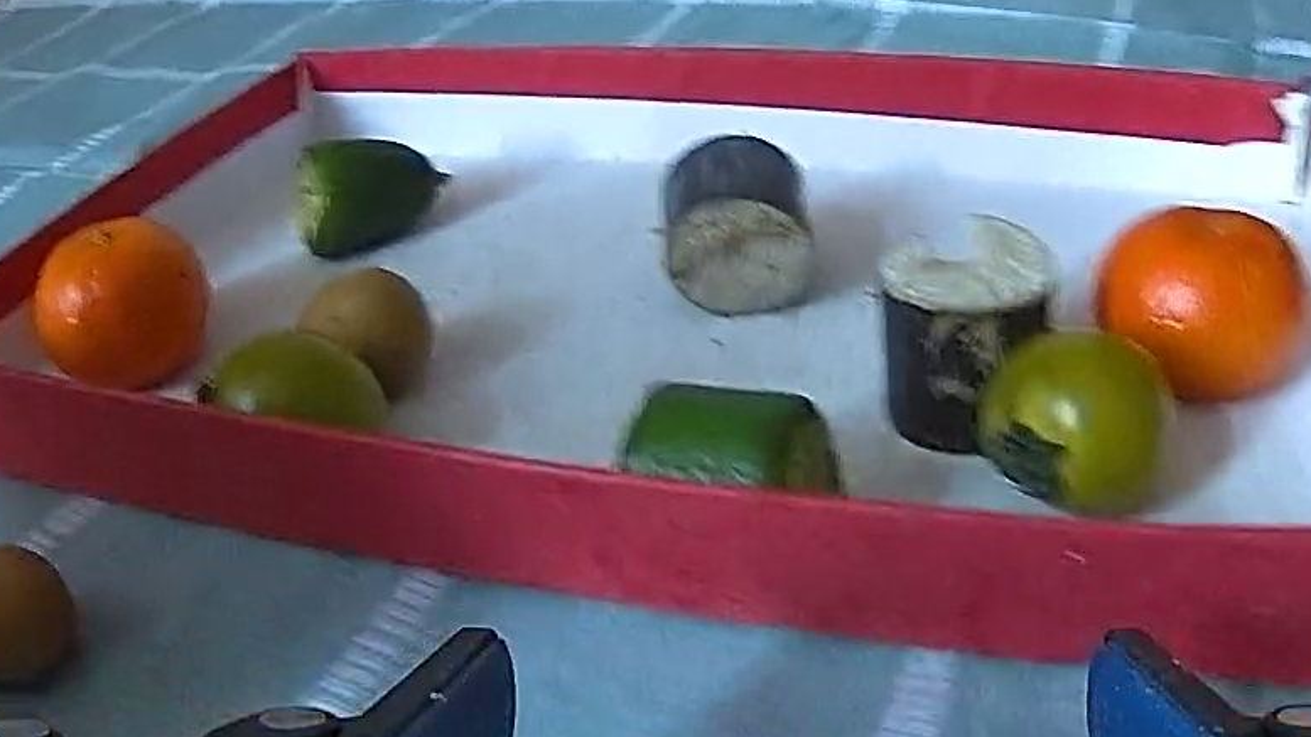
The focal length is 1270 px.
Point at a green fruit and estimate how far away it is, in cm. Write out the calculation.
Position in the image: (1072, 419)
Edges: (981, 399), (1165, 436)
Span in pixels = √((1165 − 981)² + (436 − 399)²) = 188 px
Physical span ≈ 3.3 cm
Distance = focal length × physical span / span in pixels = 1270 × 3.3 / 188 = 22.3 cm
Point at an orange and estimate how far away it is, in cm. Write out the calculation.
Position in the image: (1203, 289)
Edges: (1131, 224), (1289, 368)
Span in pixels = √((1289 − 1131)² + (368 − 224)²) = 214 px
Physical span ≈ 4.4 cm
Distance = focal length × physical span / span in pixels = 1270 × 4.4 / 214 = 26.1 cm
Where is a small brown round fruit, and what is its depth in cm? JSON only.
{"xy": [4, 609], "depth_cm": 18.3}
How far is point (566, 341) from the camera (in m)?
0.284
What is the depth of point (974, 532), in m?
0.180
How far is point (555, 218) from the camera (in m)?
0.337
